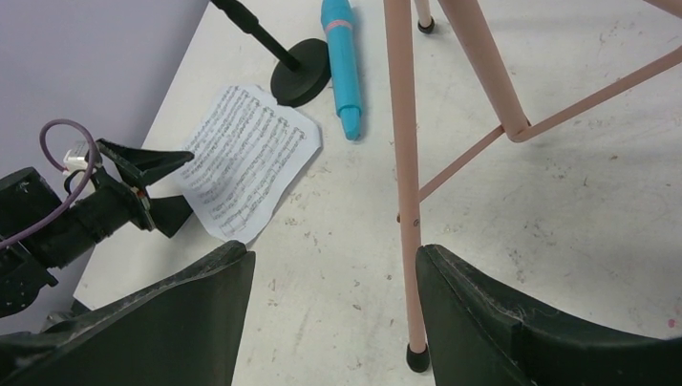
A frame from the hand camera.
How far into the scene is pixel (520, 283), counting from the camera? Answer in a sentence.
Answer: Seen from the camera, pixel (520, 283) lies at a depth of 0.338 m.
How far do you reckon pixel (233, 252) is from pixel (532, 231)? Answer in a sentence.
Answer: Taking depth into account, pixel (233, 252) and pixel (532, 231) are 0.295 m apart.
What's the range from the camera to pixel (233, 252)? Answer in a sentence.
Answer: In camera coordinates, pixel (233, 252) has a depth of 0.128 m.
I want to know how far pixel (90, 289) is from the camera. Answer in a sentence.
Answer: The camera's distance to pixel (90, 289) comes out to 0.727 m.
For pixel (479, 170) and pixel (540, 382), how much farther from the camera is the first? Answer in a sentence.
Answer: The offset in depth of pixel (479, 170) relative to pixel (540, 382) is 0.337 m.
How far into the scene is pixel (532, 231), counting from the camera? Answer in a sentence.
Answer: Relative to the camera, pixel (532, 231) sits at a depth of 0.349 m.
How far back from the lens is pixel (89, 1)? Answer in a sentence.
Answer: In camera coordinates, pixel (89, 1) has a depth of 0.749 m.
